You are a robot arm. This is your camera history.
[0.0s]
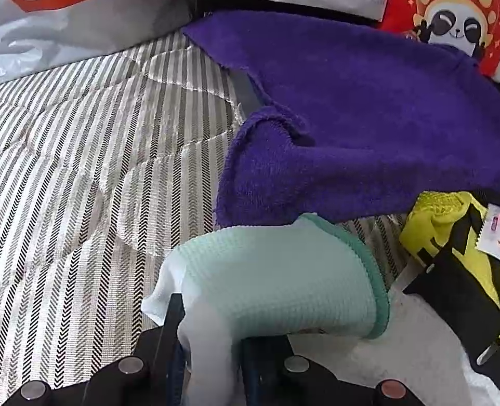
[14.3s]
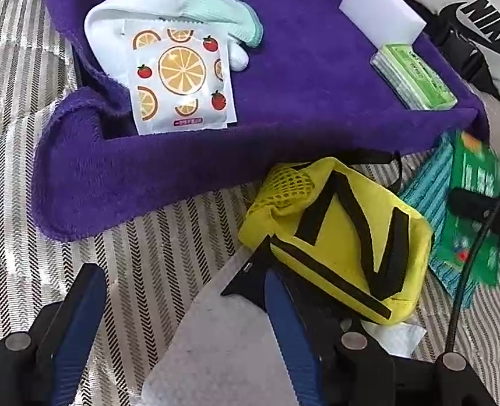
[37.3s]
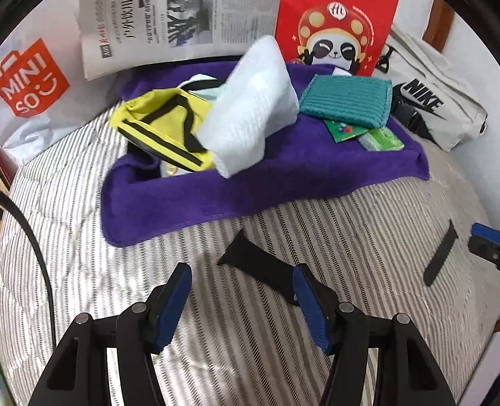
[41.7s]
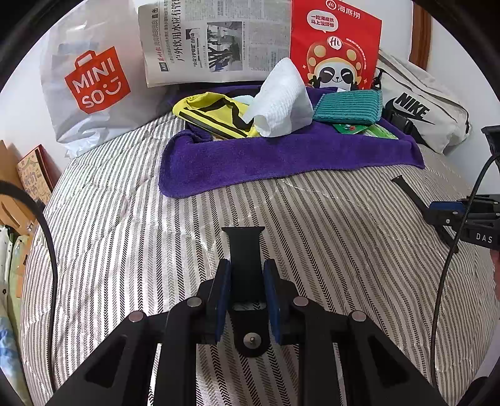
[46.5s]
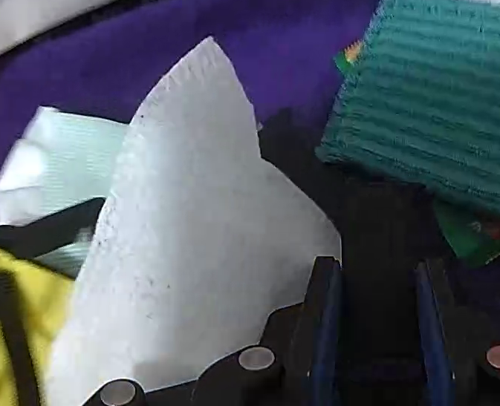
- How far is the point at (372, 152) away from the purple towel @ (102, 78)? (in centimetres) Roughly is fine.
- 13 centimeters.
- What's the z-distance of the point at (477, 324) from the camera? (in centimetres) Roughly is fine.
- 8 centimeters.
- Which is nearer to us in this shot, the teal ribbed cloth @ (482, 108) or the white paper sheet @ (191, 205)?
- The white paper sheet.
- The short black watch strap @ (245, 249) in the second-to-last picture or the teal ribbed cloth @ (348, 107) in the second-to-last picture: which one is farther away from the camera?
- The teal ribbed cloth.
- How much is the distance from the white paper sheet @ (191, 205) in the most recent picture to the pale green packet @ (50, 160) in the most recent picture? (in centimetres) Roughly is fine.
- 9 centimeters.
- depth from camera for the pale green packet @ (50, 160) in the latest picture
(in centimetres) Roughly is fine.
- 16 centimeters.
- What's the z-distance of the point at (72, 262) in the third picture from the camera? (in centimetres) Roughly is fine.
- 12 centimeters.
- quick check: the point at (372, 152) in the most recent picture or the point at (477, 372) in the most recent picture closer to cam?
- The point at (477, 372) in the most recent picture.
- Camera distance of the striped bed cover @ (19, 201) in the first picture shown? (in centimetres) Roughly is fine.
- 15 centimeters.
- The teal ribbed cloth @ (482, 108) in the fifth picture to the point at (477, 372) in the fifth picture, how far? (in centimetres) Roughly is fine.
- 11 centimeters.
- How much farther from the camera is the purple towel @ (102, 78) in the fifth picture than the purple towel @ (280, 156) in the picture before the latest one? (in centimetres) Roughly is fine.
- 3 centimeters.
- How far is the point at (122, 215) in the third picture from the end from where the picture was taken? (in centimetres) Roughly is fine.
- 12 centimeters.
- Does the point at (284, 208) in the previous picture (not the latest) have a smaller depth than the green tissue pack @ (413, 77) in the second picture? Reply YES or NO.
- YES.
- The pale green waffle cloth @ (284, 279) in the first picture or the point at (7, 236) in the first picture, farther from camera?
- The point at (7, 236) in the first picture.
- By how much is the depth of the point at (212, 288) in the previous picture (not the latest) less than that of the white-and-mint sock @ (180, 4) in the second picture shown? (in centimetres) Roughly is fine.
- 9 centimeters.
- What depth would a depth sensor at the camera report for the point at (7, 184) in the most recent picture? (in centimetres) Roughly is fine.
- 17 centimeters.
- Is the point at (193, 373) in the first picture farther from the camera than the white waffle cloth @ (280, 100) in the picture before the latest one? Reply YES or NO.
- NO.
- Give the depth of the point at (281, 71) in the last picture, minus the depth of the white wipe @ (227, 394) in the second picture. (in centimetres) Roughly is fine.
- 7 centimeters.
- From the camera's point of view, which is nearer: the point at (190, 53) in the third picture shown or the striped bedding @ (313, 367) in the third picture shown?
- The striped bedding @ (313, 367) in the third picture shown.
